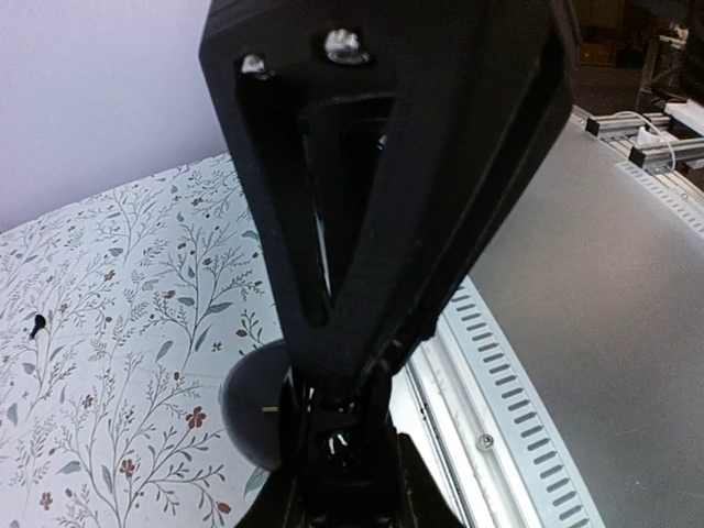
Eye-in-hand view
Measured from the camera, the point at [81, 248] is 46cm away.
The point at [44, 120] lies at roughly 51cm from the camera.
When the point at [418, 103] and the point at [67, 190] are compared by camera distance, the farther is the point at [67, 190].
